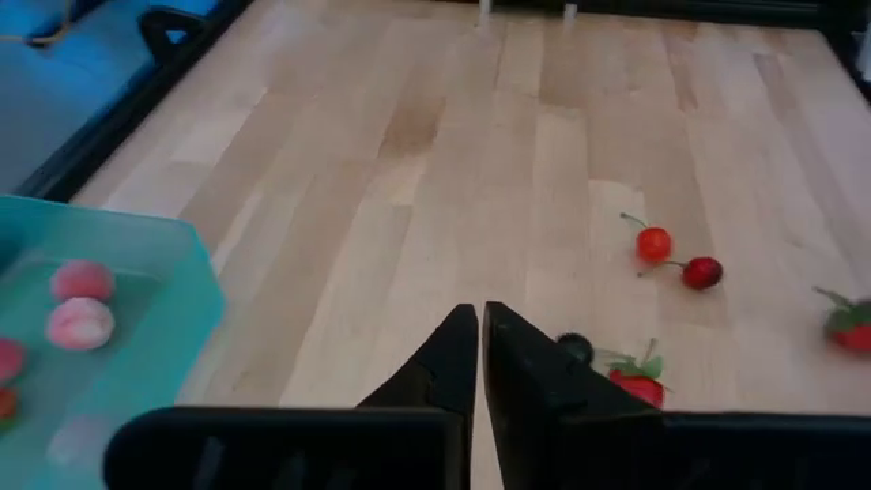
gripper left of the teal tupperware at pixel [153, 267]? Return a boolean.
false
Looking at the picture, would you say the small red strawberry at pixel [848, 321] is left or right of the teal tupperware at pixel [153, 267]?
right
To bring the small red strawberry at pixel [848, 321] to the small red fruit at pixel [655, 238], should the robot move it toward the left or the right side of the image?
left
What vertical direction in the picture is the small red strawberry at pixel [848, 321] from the small red fruit at pixel [655, 238], up or down?
down
